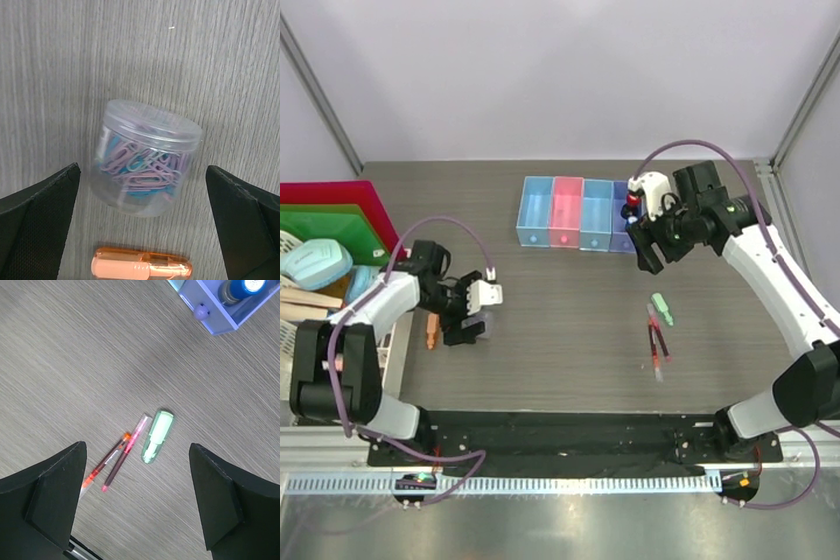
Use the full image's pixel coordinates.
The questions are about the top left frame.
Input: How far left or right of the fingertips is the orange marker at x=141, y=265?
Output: left: 4 millimeters
